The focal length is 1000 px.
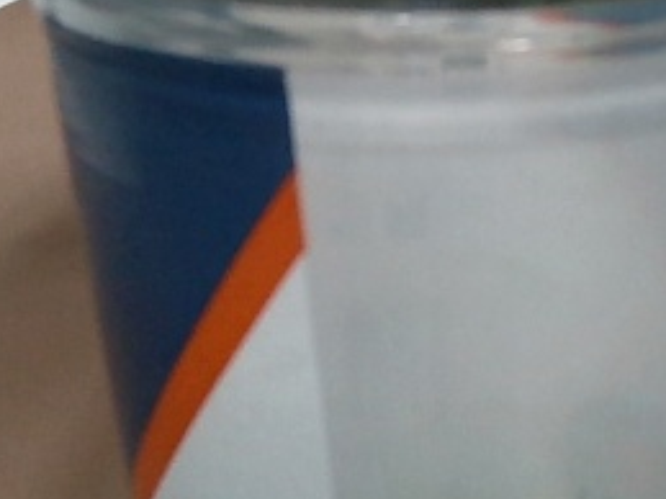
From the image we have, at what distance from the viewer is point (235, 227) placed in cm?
7.9

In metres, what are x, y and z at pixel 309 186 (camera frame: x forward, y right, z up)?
(0.074, -0.001, 0.005)

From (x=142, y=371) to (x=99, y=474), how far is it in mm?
271

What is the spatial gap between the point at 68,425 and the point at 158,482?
0.946ft

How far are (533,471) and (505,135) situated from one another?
0.03 m

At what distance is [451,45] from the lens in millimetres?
68

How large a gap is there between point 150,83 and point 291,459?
32 millimetres

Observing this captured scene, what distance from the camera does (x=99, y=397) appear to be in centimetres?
39.0

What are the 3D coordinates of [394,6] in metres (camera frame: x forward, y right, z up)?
(0.067, 0.004, 0.016)

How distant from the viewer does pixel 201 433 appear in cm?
9.0

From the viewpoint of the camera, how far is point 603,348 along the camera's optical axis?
0.258 ft

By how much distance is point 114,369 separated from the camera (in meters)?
0.10

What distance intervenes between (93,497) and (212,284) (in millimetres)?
276

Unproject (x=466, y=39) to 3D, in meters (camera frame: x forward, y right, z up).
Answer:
(0.067, 0.009, 0.014)

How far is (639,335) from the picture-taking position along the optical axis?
3.13 inches

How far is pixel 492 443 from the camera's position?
81mm

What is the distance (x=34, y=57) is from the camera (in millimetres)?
780
